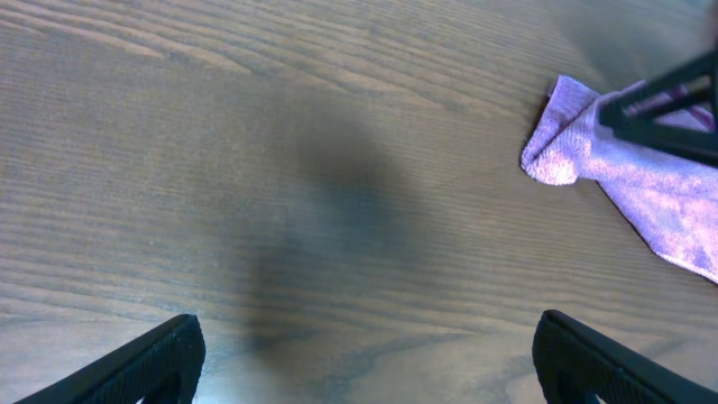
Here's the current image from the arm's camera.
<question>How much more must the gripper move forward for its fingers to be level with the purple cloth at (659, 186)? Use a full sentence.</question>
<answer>In the gripper's forward direction, the gap from the tips to the purple cloth at (659, 186) measures 23.9cm.</answer>
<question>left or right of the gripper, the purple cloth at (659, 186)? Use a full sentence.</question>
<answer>To center on the purple cloth at (659, 186), the arm must translate right.</answer>
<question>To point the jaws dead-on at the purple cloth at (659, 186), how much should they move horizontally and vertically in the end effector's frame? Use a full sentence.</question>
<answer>To center the purple cloth at (659, 186) on the tool axis, the gripper moves 27.8cm right and 6.3cm down.</answer>
